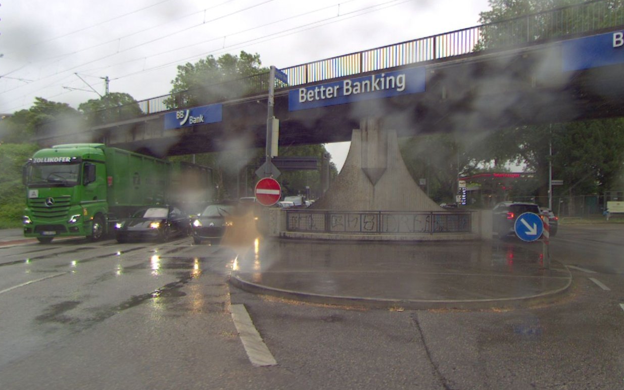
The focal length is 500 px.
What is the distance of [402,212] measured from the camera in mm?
16825

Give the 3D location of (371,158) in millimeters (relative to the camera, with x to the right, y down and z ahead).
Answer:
(2443, -1429, 20437)

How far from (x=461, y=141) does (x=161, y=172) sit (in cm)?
4143

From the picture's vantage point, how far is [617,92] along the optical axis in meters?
18.5

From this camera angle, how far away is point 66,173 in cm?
2105

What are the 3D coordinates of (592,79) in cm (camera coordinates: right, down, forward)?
(893, -353, 1594)

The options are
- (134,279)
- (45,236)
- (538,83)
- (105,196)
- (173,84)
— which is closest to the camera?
(134,279)

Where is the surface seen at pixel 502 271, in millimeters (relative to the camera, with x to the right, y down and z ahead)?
(4060, 1559, 10615)

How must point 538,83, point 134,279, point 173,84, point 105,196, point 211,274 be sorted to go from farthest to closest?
point 173,84
point 105,196
point 538,83
point 211,274
point 134,279

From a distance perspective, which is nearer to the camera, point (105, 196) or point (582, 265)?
point (582, 265)

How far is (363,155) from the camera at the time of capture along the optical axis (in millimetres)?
20553

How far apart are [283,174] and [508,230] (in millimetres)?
4990

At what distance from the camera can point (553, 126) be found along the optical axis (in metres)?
40.0

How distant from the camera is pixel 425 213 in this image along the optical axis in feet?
55.8

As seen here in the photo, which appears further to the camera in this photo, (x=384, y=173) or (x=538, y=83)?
(x=384, y=173)

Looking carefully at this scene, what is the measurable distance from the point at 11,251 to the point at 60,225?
4153 mm

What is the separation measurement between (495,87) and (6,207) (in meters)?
28.4

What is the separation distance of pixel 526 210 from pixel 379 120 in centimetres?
1048

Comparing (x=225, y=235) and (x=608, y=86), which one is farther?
(x=608, y=86)

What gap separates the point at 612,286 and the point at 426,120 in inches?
746

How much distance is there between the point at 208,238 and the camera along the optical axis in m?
10.6

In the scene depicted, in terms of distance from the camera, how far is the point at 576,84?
19.4 m

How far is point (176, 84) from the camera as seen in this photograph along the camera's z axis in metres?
60.9
